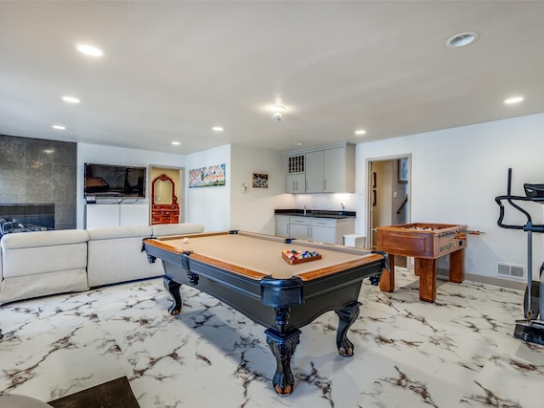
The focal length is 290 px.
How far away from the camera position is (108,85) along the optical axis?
9.58 ft

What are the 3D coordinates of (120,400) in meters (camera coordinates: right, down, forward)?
(-0.71, 0.94, 1.42)

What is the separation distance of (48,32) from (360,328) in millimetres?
3314

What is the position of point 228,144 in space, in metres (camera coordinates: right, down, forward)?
(-0.85, -1.19, 5.90)

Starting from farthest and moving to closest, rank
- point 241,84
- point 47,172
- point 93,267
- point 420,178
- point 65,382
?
point 47,172
point 420,178
point 93,267
point 241,84
point 65,382

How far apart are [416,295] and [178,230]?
10.7 feet

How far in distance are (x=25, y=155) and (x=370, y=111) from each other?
6.20 meters

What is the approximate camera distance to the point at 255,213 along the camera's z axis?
6.27 m

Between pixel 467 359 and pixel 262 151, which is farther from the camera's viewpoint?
pixel 262 151

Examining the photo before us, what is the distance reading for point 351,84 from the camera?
2.73 meters

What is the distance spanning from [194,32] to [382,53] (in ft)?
4.40

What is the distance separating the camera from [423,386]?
1.83m

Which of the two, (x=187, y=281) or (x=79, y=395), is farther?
(x=187, y=281)

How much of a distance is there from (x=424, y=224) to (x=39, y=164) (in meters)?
6.97

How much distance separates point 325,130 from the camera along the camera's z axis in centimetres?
461

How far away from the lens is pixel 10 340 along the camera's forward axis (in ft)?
8.29

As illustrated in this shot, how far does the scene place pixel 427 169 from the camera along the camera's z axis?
4.66 metres

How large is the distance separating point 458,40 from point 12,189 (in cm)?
709

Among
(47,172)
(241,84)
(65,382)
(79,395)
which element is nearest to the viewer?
(79,395)

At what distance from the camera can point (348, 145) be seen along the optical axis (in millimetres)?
5589

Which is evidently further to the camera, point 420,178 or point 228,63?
point 420,178

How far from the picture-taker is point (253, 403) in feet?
5.64

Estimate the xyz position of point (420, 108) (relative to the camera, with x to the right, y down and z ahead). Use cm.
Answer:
(177, -114, 340)
